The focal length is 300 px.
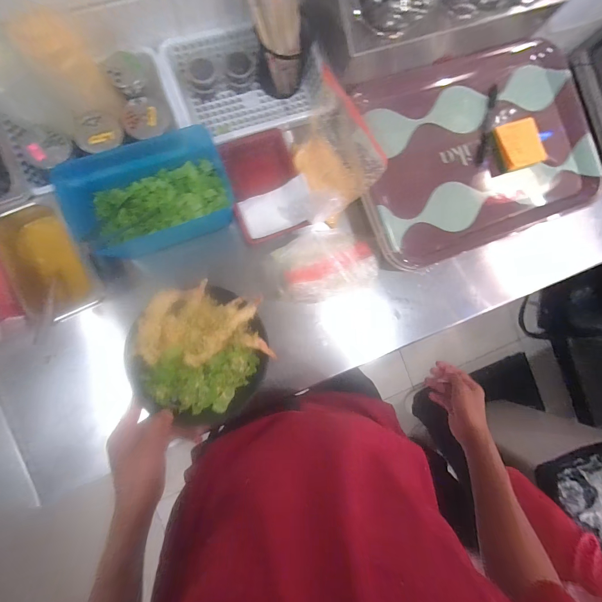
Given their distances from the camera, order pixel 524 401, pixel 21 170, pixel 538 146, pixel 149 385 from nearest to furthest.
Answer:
pixel 149 385
pixel 21 170
pixel 538 146
pixel 524 401

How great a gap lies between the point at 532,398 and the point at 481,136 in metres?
1.43

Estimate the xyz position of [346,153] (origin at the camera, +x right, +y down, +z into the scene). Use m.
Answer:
(0.074, -0.242, 0.499)

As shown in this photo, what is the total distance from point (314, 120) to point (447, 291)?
39.3cm

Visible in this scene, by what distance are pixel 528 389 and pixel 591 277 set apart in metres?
0.57

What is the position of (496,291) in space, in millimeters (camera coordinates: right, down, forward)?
(382, -20, 597)

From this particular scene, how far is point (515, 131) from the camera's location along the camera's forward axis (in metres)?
0.52

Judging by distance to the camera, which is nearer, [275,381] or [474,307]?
[275,381]

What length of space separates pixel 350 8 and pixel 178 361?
537 millimetres

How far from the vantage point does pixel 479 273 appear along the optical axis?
58.0cm

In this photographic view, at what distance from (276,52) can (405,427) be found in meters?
1.36

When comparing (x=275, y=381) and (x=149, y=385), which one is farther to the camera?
(x=275, y=381)

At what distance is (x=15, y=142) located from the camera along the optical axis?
444mm

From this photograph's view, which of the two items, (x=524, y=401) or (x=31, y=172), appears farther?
(x=524, y=401)

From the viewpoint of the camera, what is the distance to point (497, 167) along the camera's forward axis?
20.65 inches

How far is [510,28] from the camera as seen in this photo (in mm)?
546

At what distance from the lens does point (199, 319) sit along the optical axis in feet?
1.38

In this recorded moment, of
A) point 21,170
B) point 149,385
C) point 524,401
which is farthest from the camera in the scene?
point 524,401

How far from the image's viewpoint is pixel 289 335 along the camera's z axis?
543 mm

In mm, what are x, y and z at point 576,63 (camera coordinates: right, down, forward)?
(914, -787, 1010)

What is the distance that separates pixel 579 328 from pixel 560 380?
278 mm

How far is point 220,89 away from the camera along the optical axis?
53.4 cm

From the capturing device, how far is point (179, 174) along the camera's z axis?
48.3 cm
